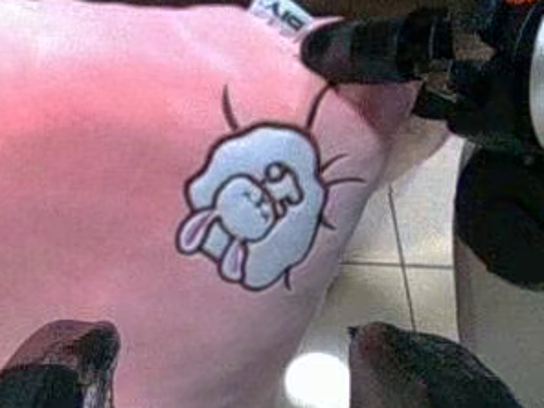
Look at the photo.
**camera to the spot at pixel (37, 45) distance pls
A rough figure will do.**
31 cm

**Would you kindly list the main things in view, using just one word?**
Cushion

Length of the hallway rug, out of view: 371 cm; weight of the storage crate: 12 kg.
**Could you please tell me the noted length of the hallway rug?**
371 cm

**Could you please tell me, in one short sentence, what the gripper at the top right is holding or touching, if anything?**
It appears to be touching the corner of a soft pink item, near its tag.

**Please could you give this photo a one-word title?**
Bunny

